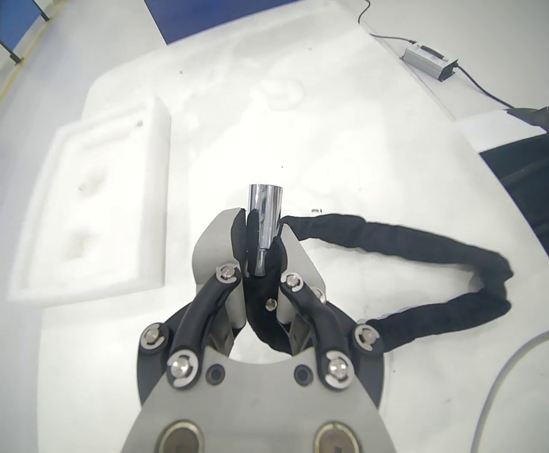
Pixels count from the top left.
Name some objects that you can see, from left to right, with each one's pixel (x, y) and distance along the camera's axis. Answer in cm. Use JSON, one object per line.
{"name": "white foam block", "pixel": [95, 226], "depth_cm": 25.0}
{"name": "silver power adapter", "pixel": [440, 67], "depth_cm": 98.0}

